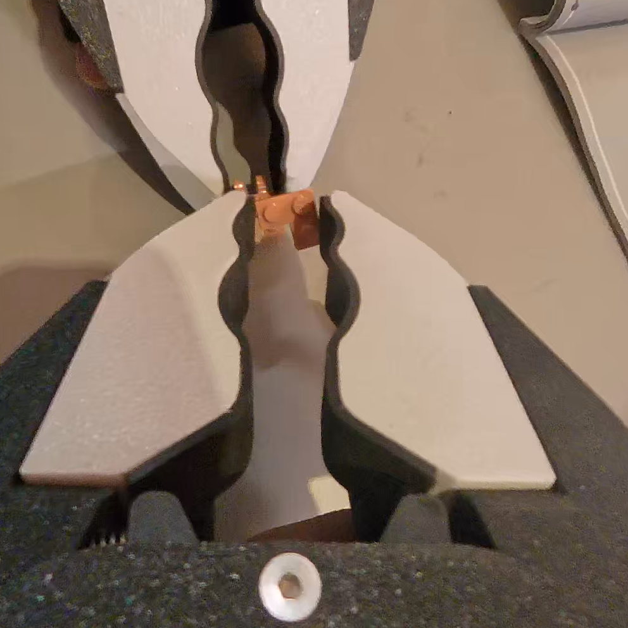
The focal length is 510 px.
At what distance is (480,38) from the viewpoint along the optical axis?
0.221m

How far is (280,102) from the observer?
14.5 centimetres

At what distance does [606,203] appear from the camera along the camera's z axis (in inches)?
8.58

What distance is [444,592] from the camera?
0.055 meters

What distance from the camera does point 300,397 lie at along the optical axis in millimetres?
178

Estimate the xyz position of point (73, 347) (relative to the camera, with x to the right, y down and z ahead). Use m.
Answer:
(-0.038, 0.004, 0.080)

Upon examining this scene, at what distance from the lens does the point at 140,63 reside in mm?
127

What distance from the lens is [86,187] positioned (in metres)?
0.170

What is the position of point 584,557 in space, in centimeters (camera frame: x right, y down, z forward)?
(2.9, 2.6, 6.3)

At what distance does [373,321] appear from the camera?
89 millimetres

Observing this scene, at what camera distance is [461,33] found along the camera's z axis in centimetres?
21.9
